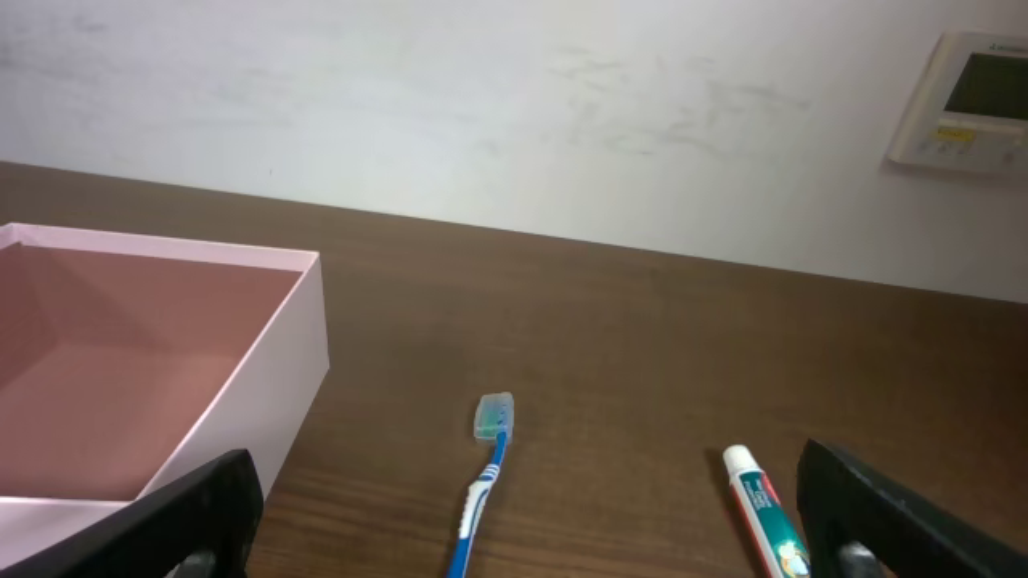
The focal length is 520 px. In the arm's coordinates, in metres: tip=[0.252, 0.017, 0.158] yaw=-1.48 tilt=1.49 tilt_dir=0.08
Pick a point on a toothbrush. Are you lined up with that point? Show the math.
Toothbrush: at (493, 415)
Spot straight below the gripper: below the image
Offset right in the image: about 0.006 m
Offset up in the image: about 0.187 m
Image right, in the arm's axes = (cos(yaw), sin(yaw)) = (cos(-1.48), sin(-1.48)) = (0.091, -0.996)
Image up, in the arm's axes = (-sin(yaw), cos(yaw)) = (0.996, 0.091)
Move = offset right * image right + offset up * image up = 0.006 * (0.091, -0.996) + 0.187 * (0.996, 0.091) = (0.187, 0.011) m
New position = tip + move = (0.252, 0.017) + (0.187, 0.011) = (0.439, 0.028) m
Distance to move = sqrt(0.187^2 + 0.011^2) = 0.187 m
Lined up (within 0.02 m)? 0.187 >= 0.02, so no
